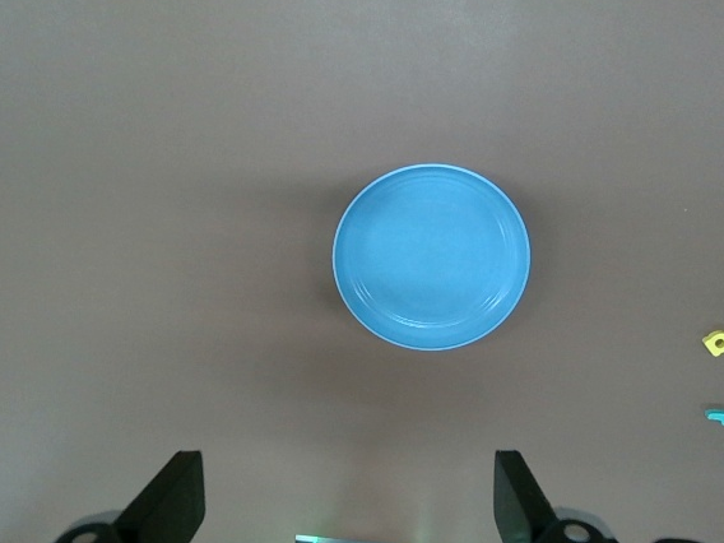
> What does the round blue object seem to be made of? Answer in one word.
Plastic
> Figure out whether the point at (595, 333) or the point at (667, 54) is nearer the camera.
The point at (667, 54).
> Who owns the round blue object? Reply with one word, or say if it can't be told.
Unknown
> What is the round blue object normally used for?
It is normally used for serving or holding food.
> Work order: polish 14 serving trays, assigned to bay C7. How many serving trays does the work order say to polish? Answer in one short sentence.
The work order says to polish 14 serving trays.
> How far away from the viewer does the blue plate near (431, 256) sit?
51.3 centimetres.
